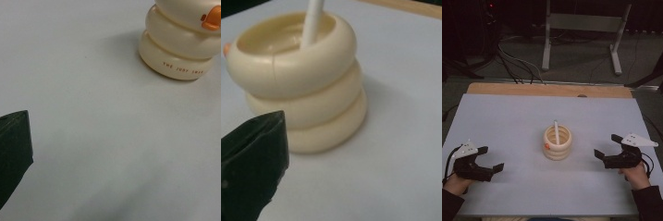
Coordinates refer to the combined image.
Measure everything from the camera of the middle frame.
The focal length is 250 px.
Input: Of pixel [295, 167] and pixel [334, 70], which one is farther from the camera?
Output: Of pixel [334, 70] and pixel [295, 167], the one with the larger depth is pixel [295, 167].
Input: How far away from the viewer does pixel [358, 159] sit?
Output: Pixel [358, 159] sits 21.8 cm from the camera.
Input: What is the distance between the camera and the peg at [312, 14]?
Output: Along the camera's viewing axis, the peg at [312, 14] is 22.3 cm out.
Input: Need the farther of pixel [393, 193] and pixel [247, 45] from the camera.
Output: Of pixel [393, 193] and pixel [247, 45], the more distant from the viewpoint is pixel [247, 45].
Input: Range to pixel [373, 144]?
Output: The z-distance from the camera to pixel [373, 144] is 22.6 cm.
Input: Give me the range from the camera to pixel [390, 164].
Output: The distance from the camera to pixel [390, 164] is 20.5 cm.
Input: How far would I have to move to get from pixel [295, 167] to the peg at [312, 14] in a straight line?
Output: In the real scene, pixel [295, 167] and the peg at [312, 14] are separated by 13.5 cm, point to point.
